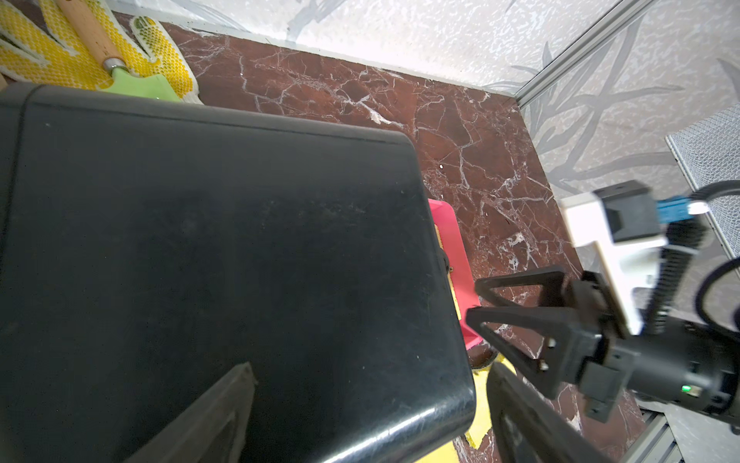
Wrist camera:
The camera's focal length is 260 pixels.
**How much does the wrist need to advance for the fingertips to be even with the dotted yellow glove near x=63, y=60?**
around 23.7 cm

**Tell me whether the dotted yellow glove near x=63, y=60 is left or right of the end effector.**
left

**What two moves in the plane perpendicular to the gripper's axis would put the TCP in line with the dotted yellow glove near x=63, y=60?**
left 30.1 cm; up 11.3 cm

